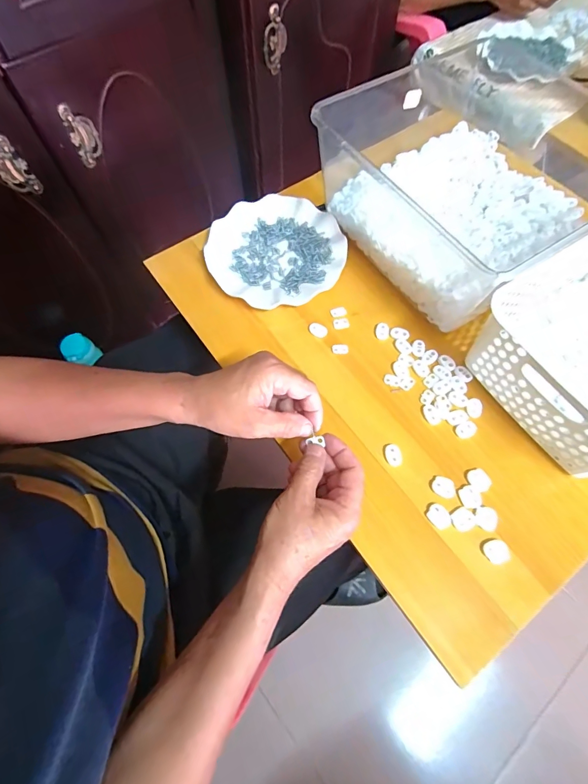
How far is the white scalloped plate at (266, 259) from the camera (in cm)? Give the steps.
Edges: (203, 250), (348, 250)
Real size: about 19.8 cm
Size in the image = 348 - 203 = 145 px
Focal length: about 380 px
Depth = focal length * real size / size in the image = 380 * 19.8 / 145 = 51.9 cm
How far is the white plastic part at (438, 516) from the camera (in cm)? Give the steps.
Edges: (429, 505), (448, 528)
Real size: about 3.0 cm
Size in the image = sqrt((448 - 429)^2 + (528 - 505)^2) = 30 px
Depth = focal length * real size / size in the image = 380 * 3.0 / 30 = 38.0 cm
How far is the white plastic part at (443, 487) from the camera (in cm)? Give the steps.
Edges: (430, 487), (455, 487)
Real size: about 2.6 cm
Size in the image = 455 - 430 = 25 px
Depth = focal length * real size / size in the image = 380 * 2.6 / 25 = 39.5 cm
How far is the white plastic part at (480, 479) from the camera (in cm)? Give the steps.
Edges: (468, 471), (488, 490)
Real size: about 2.9 cm
Size in the image = sqrt((488 - 468)^2 + (490 - 471)^2) = 28 px
Depth = focal length * real size / size in the image = 380 * 2.9 / 28 = 39.4 cm
